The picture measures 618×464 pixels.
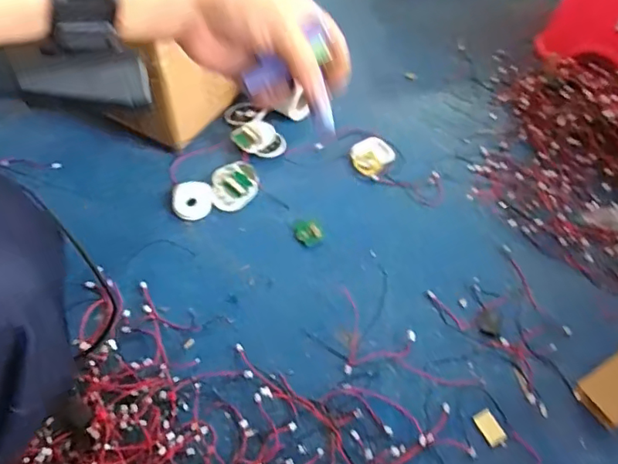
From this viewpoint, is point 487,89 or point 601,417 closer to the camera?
point 601,417

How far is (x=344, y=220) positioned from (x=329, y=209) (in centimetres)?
2.5

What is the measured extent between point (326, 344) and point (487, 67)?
57.6 cm

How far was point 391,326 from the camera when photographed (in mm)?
609

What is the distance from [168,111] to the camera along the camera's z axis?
2.302 ft

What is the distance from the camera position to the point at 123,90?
303 millimetres

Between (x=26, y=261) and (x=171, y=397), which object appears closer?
(x=26, y=261)

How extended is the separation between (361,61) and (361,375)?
0.54m

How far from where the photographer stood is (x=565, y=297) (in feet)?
2.11

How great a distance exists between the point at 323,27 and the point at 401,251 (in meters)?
0.38

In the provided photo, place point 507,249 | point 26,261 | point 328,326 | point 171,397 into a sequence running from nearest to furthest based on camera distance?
point 26,261 → point 171,397 → point 328,326 → point 507,249

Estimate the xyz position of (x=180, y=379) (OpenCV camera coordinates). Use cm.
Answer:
(-13.7, 15.7, 56.4)

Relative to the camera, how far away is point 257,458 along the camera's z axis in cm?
52.5

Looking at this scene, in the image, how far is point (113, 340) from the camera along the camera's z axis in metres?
0.59

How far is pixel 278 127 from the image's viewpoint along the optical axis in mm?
784

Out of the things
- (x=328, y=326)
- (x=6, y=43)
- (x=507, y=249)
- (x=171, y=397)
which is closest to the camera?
(x=6, y=43)

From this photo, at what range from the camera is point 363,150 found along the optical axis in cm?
76.9

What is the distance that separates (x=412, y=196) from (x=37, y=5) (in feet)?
1.77

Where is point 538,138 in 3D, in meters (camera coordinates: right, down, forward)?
(0.343, -0.140, 0.789)

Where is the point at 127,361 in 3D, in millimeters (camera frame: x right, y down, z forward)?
(-198, 141, 577)

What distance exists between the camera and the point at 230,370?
0.57 m

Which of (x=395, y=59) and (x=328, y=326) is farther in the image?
(x=395, y=59)

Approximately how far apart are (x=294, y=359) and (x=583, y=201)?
45.2cm
